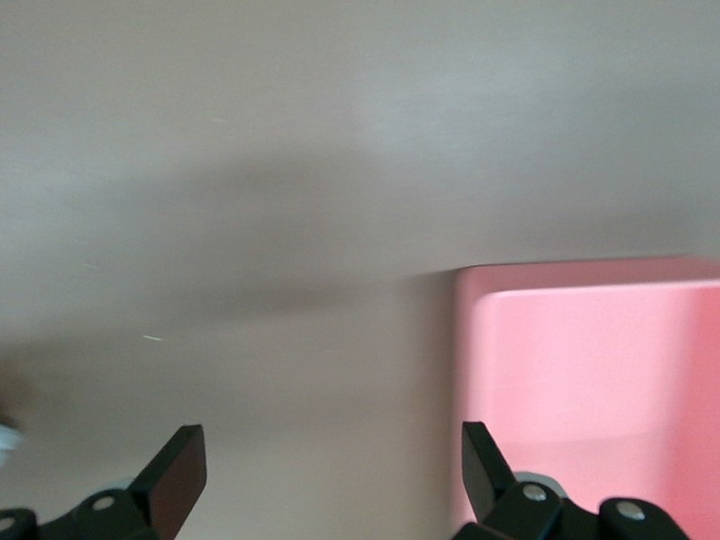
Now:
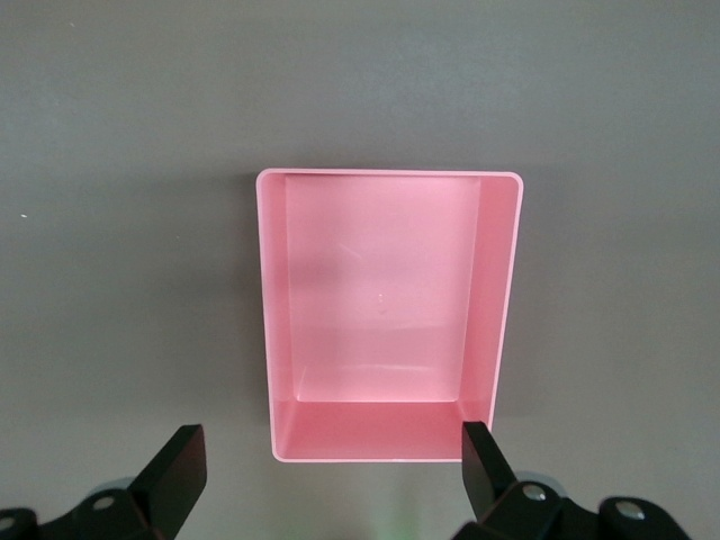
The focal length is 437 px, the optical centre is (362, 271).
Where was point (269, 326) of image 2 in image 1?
hidden
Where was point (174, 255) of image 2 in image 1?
[329, 373]
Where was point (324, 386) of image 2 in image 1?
hidden
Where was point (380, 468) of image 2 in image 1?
out of view
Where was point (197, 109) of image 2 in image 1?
[364, 206]
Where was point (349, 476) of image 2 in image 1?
out of view
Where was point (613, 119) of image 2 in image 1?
out of view
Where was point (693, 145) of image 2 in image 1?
out of view
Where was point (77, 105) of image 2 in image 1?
[220, 210]
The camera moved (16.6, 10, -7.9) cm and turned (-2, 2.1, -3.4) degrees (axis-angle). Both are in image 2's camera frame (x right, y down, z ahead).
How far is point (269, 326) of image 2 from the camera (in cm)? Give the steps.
Same point in image 1: hidden, so can't triangulate
Depth by eye ≈ 43.4 cm
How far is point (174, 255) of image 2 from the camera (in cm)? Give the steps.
Same point in image 1: (329, 373)
Lens distortion: small
Corrected for the turn = (329, 373) rotated by (2, -2.1, 3.4) degrees = (308, 355)
Disparity in x = 308 − 174 = 134 px
Pixels from centre = 308 − 362 = -54 px
Depth = (focal length × move right − pixels from centre × move ahead) ÷ disparity = (437 × 16.6 − (-54) × (-7.9)) ÷ 134 = (7254.2 − 426.6) ÷ 134 = 6827.6 ÷ 134 = 51.0 cm
